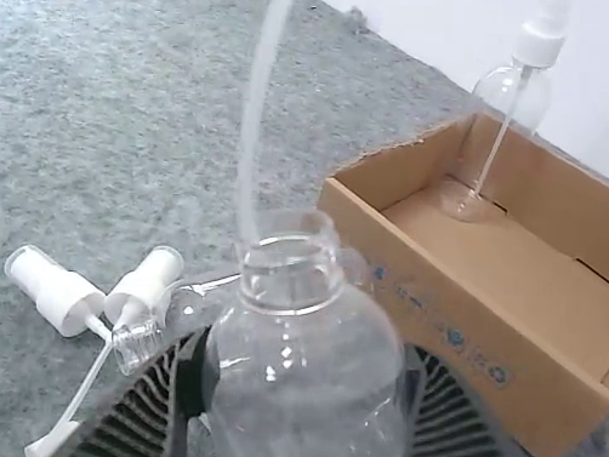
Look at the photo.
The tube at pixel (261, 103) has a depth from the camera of 0.397m.
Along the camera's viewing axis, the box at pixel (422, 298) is 0.246m out.
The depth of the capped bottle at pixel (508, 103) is 0.314m.
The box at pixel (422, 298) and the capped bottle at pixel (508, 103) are 0.138m apart.
